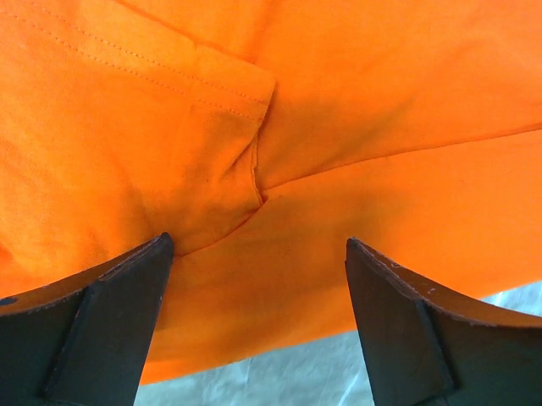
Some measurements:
1. How far does the TCP still need to travel forward to reach the level of the orange cloth at (x=264, y=131) (cm)?
4.0
